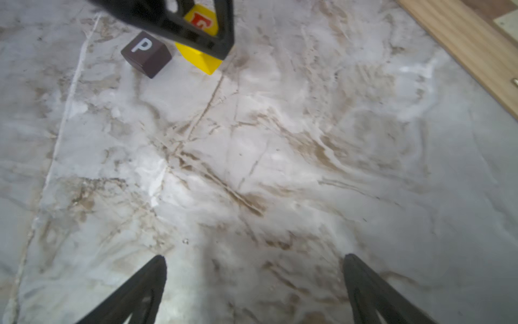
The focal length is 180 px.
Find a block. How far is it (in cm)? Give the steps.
Location: (146, 53)
Edge pixels: (134, 67), (159, 41)
Size in the image = √((159 − 134)² + (67 − 41)²) = 36 px
Real size ≈ 3.2 cm
Distance = focal length × real size / size in the image = 180 × 3.2 / 36 = 16.0 cm
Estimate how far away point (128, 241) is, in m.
0.128
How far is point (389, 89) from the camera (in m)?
0.153
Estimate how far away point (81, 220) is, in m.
0.135
